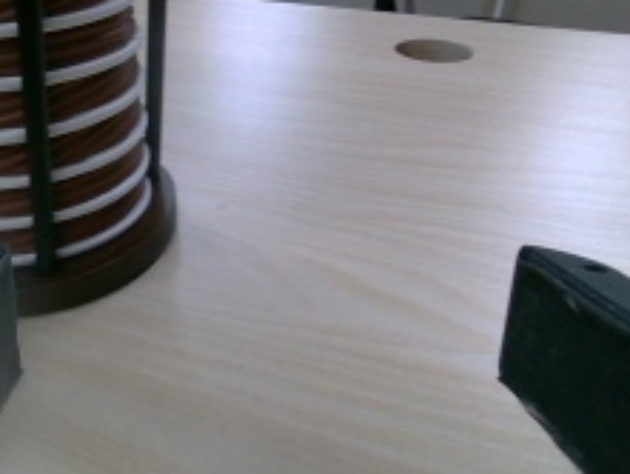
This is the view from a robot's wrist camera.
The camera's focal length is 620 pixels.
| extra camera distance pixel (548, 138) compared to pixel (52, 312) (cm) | 13.5 |
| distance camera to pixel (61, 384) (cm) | 16.3 |
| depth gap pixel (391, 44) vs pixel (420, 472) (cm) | 28.1 |
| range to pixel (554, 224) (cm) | 25.3 |
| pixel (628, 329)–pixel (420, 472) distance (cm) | 8.6 |
